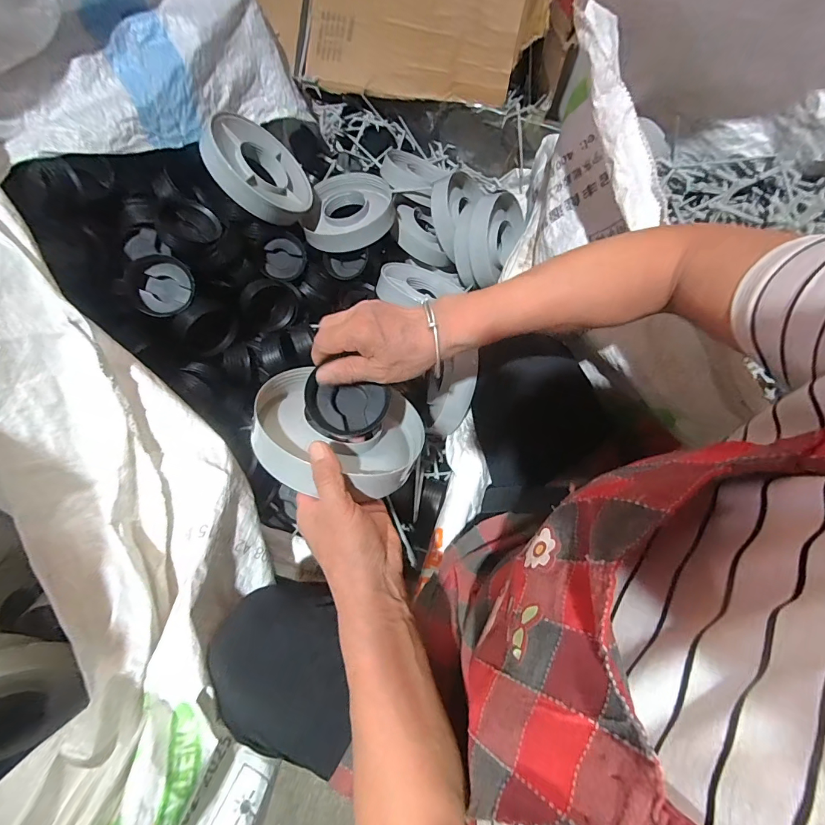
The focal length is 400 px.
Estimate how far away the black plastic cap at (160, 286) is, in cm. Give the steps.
Endpoints: (126, 286), (195, 286)
True size: about 8.8 cm
Apparent size = 195 - 126 = 69 px
Depth = focal length * true size / apparent size = 400 * 8.8 / 69 = 51.0 cm
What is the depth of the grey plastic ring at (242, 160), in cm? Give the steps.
Endpoints: (207, 121), (309, 212)
True size: about 20.1 cm
Apparent size = sqrt((309 - 207)^2 + (212 - 121)^2) = 137 px
Depth = focal length * true size / apparent size = 400 * 20.1 / 137 = 58.7 cm
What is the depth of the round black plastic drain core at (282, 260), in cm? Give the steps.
Endpoints: (288, 232), (288, 282)
True size: about 8.0 cm
Apparent size = 282 - 232 = 50 px
Depth = focal length * true size / apparent size = 400 * 8.0 / 50 = 64.0 cm
